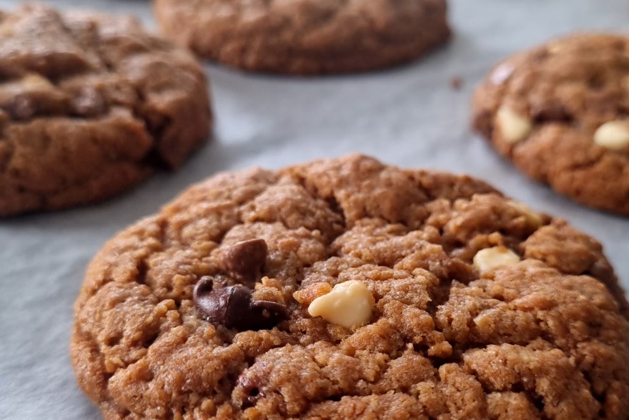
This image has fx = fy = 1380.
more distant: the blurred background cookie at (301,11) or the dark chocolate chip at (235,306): The blurred background cookie
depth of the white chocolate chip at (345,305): 8 inches
